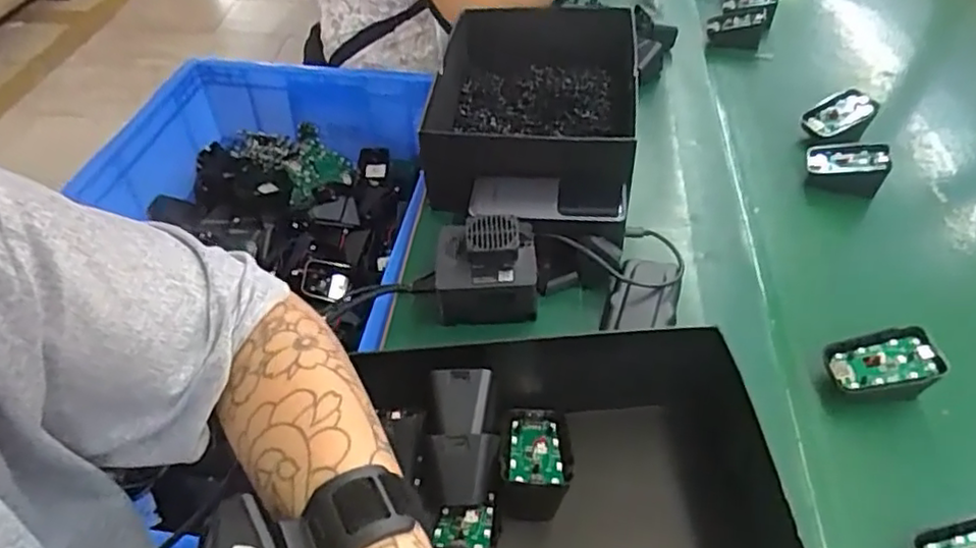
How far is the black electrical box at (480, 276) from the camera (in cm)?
52.1
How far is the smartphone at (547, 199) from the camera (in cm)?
55.0
